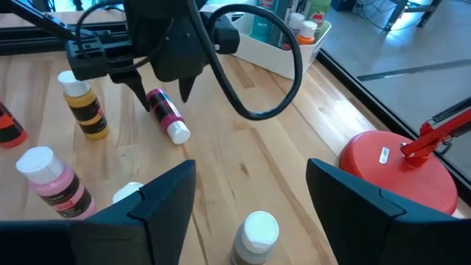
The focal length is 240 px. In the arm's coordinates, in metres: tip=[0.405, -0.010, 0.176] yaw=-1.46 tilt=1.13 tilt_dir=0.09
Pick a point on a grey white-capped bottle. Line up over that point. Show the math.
Grey white-capped bottle: pixel (256, 235)
Spot straight below the gripper: (242, 244)
Offset right in the picture ~ 0.009 m
Offset up in the picture ~ 0.003 m
Picture right, in the arm's axes = (cos(yaw), sin(yaw)) = (cos(-1.46), sin(-1.46)) = (0.111, -0.994)
Picture up, in the arm's axes = (-sin(yaw), cos(yaw)) = (0.994, 0.111)
Move = offset right * picture right + offset up * picture up = 0.009 * (0.111, -0.994) + 0.003 * (0.994, 0.111) = (0.004, -0.009) m
Goal = tip + move = (0.405, -0.010) + (0.004, -0.009) = (0.409, -0.019) m
Distance to move = sqrt(0.004**2 + (-0.009)**2) = 0.010 m
Lined up before moving (within 0.02 m)? 0.010 < 0.02, so yes
